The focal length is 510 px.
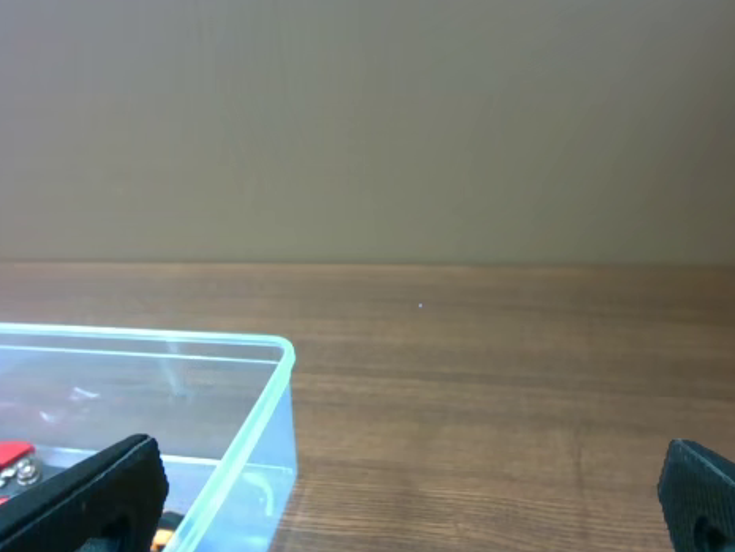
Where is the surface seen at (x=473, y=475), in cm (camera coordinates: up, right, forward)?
(-13.0, 7.0, 32.9)

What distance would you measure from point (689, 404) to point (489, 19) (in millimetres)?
407

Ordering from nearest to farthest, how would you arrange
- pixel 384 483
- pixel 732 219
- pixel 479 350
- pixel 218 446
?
pixel 384 483 → pixel 218 446 → pixel 479 350 → pixel 732 219

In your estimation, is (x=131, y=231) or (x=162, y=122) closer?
(x=162, y=122)

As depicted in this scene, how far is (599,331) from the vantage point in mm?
469

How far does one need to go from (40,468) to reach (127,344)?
0.379 feet

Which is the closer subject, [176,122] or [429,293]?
[429,293]

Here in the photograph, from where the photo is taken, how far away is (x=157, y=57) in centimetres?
60.2

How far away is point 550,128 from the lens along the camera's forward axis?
549 millimetres

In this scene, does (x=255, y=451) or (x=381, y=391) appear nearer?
(x=255, y=451)

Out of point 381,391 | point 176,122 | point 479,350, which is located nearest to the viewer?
point 381,391

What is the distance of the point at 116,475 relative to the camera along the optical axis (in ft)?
0.275

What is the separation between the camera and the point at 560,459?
0.333 m

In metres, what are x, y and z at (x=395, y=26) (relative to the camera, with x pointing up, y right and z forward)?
(0.262, 0.031, 0.534)

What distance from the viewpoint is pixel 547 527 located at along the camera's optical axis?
28.8 cm

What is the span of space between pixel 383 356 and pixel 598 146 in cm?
33.4

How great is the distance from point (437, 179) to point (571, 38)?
0.669 ft

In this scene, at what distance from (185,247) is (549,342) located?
1.600 feet

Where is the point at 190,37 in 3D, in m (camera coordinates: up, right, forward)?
(0.264, -0.194, 0.584)

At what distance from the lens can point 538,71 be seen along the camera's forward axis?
1.723 feet

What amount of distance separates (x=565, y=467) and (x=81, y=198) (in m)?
0.671

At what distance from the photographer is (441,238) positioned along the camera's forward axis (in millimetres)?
630

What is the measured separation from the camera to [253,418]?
248 mm
